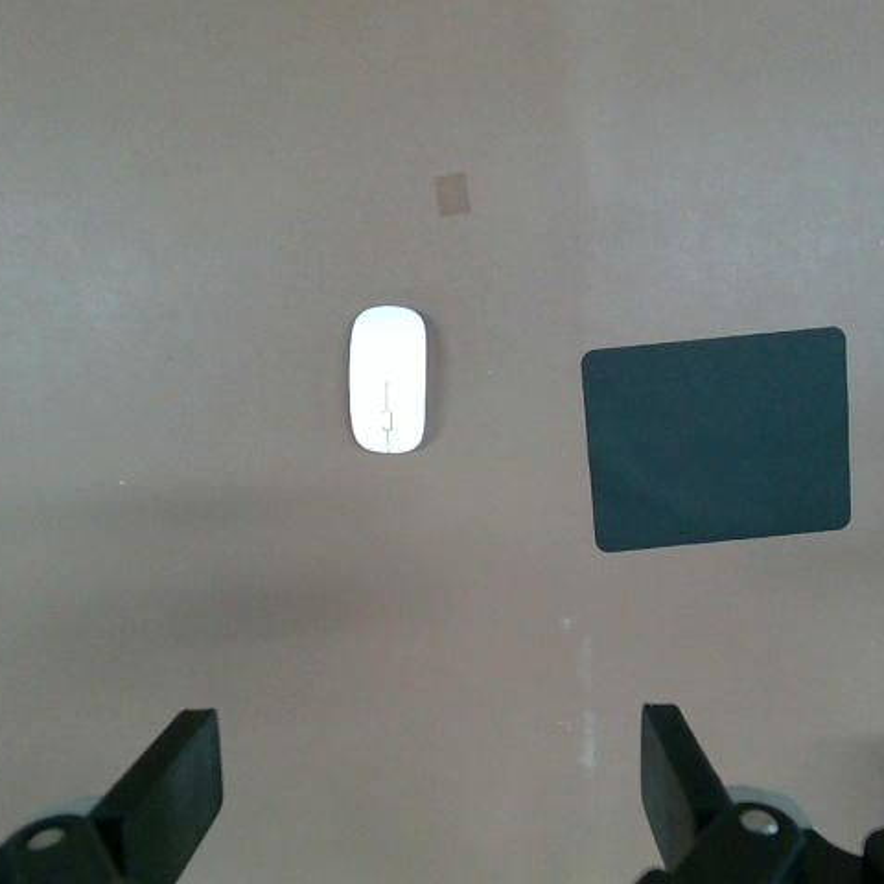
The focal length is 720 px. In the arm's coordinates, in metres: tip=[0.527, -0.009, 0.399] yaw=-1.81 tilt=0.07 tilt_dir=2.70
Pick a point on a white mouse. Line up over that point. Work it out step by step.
White mouse: at (389, 341)
Where the gripper would land: (473, 450)
Gap right in the image: about -0.061 m
Gap up in the image: about 0.087 m
Image right, in the arm's axes = (cos(yaw), sin(yaw)) = (cos(-1.81), sin(-1.81)) = (-0.237, -0.972)
Image up, in the arm's axes = (-sin(yaw), cos(yaw)) = (0.972, -0.237)
Move = gap right * image right + gap up * image up = -0.061 * (-0.237, -0.972) + 0.087 * (0.972, -0.237) = (0.099, 0.039) m
Target = tip + move = (0.527, -0.009) + (0.099, 0.039) = (0.626, 0.030) m
Length of the move = sqrt(0.099^2 + 0.039^2) = 0.106 m
Already lined up (within 0.02 m)? 0.106 >= 0.02, so no
